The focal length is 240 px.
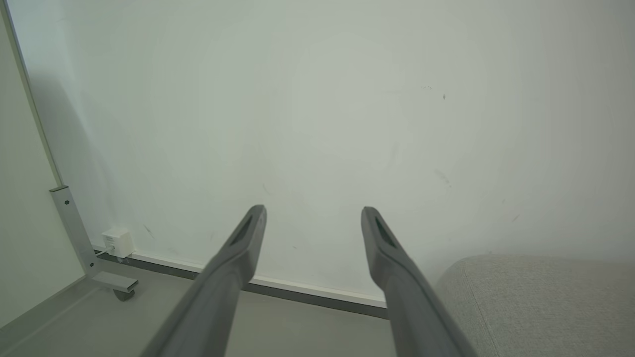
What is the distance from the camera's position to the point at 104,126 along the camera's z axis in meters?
0.73

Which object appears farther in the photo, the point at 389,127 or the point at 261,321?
the point at 261,321

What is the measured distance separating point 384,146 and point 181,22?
55.2 centimetres

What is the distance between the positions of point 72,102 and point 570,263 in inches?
51.06

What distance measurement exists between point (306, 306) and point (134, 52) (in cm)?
85.9

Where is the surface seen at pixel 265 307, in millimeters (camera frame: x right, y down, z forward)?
(-154, 341, 754)

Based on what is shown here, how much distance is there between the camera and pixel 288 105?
0.55 metres

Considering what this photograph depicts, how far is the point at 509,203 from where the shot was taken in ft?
1.64

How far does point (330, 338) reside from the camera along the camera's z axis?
0.65 m

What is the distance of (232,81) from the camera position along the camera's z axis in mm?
569

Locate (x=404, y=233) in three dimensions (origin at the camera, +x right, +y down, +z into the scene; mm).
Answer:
(221, 87, 593)

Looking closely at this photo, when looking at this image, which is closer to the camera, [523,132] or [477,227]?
[523,132]

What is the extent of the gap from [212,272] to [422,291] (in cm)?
6.2

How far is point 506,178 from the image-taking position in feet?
1.59

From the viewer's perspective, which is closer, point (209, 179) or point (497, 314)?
point (497, 314)

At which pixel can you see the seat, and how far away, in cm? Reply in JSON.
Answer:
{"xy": [536, 302], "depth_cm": 29.9}

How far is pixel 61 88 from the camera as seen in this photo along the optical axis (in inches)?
28.48

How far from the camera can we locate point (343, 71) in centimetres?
49.7
